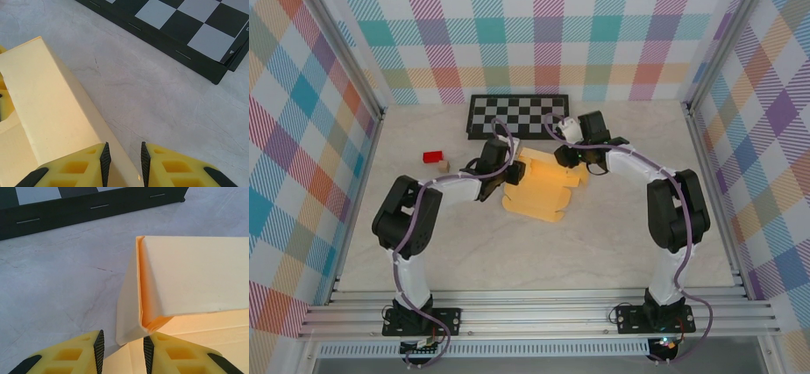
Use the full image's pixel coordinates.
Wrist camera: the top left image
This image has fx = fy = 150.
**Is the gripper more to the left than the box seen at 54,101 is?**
no

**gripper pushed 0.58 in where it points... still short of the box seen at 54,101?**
yes

